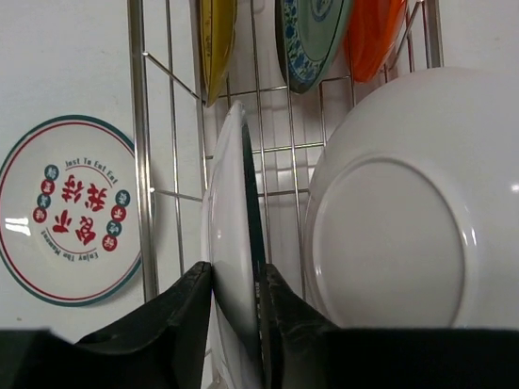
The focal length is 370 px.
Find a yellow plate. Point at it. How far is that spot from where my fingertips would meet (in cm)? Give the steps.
Where the fingertips would meet: pixel (234, 271), depth: about 14.9 cm
Yellow plate: pixel (218, 38), depth: about 21.6 cm
Ahead = object depth - fingertip depth = 21.6 - 14.9 = 6.7 cm
Right of the fingertips: about -1.2 cm
Down from the fingertips: about -12.9 cm
Straight-line distance = sqrt(ahead^2 + right^2 + down^2) = sqrt(6.7^2 + (-1.2)^2 + (-12.9)^2) = 14.6 cm
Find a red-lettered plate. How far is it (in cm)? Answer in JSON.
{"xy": [67, 212], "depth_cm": 40.7}
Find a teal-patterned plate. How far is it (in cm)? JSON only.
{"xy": [312, 38], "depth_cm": 27.6}
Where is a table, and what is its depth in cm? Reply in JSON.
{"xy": [39, 56], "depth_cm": 41.8}
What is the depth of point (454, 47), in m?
0.316
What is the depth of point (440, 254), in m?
0.163
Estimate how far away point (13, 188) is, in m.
0.405
